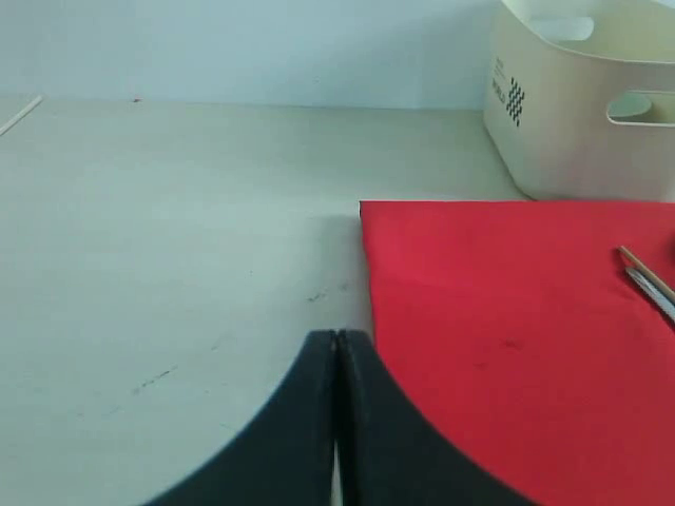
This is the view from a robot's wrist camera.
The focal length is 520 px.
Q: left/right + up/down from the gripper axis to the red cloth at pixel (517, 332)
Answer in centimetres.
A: It's 11.8 cm right and 11.2 cm down in the gripper's frame.
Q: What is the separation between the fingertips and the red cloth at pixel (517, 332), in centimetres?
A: 25.6 cm from the fingertips.
